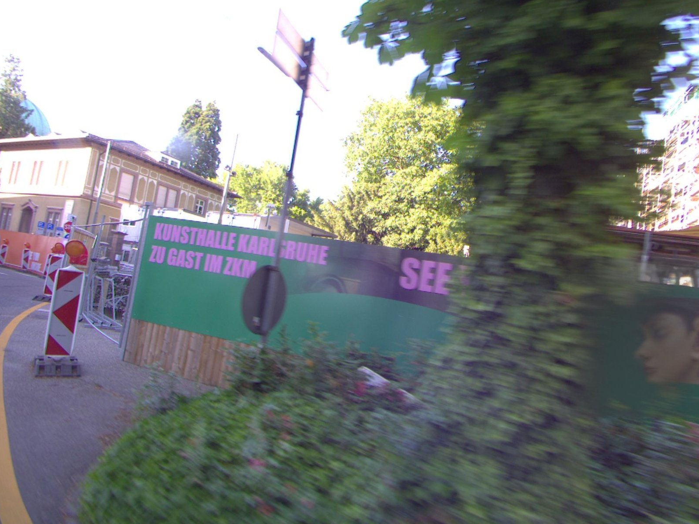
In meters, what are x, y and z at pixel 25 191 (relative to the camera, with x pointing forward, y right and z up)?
(40.97, -29.59, 6.23)

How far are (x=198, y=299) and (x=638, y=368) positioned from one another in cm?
526

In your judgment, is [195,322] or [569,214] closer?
[569,214]

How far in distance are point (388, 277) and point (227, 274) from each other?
2.19 metres

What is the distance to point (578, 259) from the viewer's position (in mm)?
1904

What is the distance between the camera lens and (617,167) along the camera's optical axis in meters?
1.96

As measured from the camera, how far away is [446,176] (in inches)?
90.0

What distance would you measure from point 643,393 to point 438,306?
7.19 ft

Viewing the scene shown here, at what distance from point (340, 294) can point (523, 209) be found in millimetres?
3500

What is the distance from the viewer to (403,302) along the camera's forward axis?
16.7 feet

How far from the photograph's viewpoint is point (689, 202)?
5.71 feet

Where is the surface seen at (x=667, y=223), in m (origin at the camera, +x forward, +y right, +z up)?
(2.10, 1.60, 0.18)

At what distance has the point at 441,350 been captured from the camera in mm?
4778

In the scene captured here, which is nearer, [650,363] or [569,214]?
[569,214]

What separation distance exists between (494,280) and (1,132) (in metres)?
60.4

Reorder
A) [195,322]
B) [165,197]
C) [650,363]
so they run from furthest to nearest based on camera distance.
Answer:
1. [165,197]
2. [195,322]
3. [650,363]

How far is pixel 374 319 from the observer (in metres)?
5.14

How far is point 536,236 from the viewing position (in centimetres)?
198

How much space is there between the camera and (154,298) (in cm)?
615

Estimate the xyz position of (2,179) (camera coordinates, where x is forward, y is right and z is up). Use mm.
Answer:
(42476, -32772, 7439)

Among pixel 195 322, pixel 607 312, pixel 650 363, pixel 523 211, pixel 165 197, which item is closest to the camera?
pixel 607 312

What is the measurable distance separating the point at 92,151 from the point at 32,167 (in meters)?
9.40
